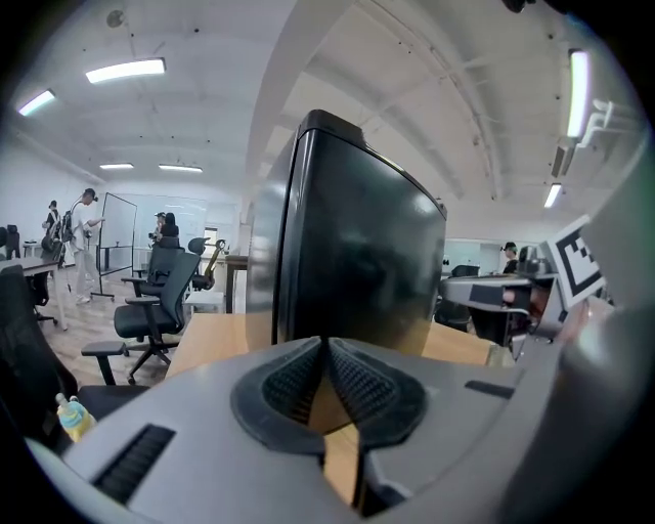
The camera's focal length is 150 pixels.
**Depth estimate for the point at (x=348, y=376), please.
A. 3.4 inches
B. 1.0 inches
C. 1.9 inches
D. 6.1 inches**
A. 3.4 inches

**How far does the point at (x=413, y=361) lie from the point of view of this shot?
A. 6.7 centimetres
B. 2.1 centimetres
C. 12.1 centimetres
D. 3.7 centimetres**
A. 6.7 centimetres

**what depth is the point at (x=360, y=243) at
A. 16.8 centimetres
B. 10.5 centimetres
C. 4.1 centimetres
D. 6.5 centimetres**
A. 16.8 centimetres

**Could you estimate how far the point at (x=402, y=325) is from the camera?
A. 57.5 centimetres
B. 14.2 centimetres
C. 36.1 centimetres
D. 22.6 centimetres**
D. 22.6 centimetres

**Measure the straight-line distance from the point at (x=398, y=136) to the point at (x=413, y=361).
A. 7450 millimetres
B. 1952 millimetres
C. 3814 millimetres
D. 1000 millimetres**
C. 3814 millimetres

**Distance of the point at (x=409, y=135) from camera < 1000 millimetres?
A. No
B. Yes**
A. No

